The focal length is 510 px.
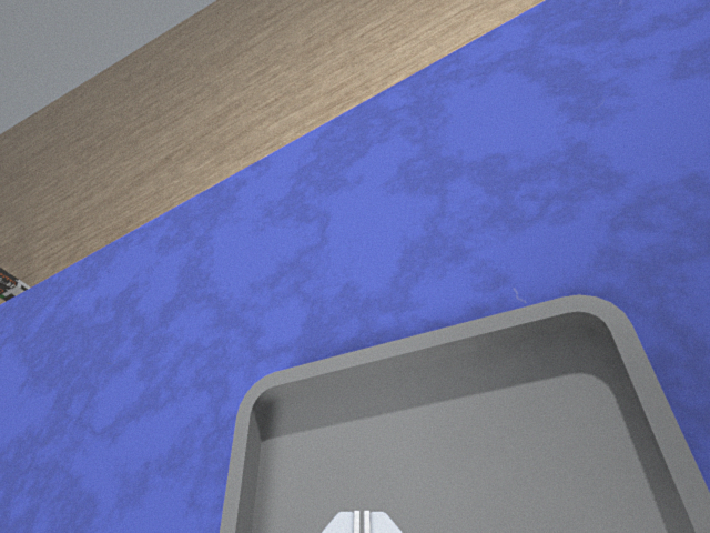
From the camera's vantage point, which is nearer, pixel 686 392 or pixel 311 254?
pixel 686 392

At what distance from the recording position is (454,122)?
0.268 m

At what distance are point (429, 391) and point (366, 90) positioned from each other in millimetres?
2126

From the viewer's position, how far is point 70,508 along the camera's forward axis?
217 millimetres

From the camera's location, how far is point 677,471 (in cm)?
12.4

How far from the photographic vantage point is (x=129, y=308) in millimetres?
291

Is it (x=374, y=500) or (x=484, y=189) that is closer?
(x=374, y=500)

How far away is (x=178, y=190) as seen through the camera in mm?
2321

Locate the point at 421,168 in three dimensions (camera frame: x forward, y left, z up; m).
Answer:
(0.257, -0.033, 0.050)

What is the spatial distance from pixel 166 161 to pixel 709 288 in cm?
268.6

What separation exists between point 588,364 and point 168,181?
8.200 feet

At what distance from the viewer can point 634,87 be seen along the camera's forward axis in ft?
0.749

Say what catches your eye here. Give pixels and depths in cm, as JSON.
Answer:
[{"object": "tray", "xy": [472, 433], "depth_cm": 16.1}]

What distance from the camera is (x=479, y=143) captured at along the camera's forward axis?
0.249 metres

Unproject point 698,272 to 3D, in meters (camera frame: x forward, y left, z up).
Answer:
(0.165, -0.112, -0.002)

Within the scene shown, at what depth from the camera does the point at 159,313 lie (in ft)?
0.904

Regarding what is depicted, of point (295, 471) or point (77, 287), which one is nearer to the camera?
point (295, 471)

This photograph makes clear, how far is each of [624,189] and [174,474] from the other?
0.692 ft
